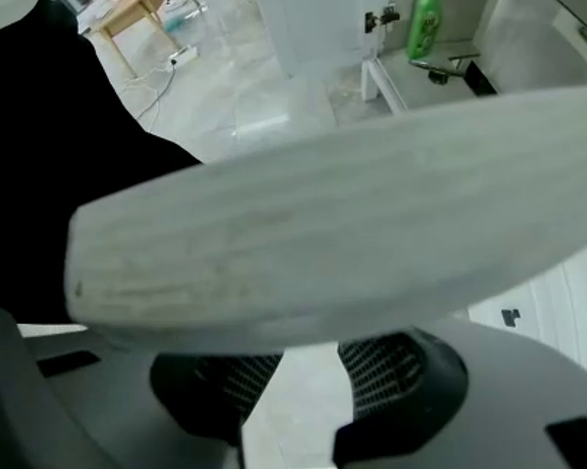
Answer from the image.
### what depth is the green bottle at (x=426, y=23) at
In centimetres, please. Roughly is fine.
About 34cm

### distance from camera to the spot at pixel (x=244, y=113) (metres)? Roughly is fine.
About 0.83m

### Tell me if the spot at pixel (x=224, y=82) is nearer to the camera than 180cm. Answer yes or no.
Yes

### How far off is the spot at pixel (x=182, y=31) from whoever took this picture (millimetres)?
About 1148mm

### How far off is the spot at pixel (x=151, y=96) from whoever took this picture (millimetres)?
About 1031mm

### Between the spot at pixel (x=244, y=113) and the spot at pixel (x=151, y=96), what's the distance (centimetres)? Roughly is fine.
About 74cm

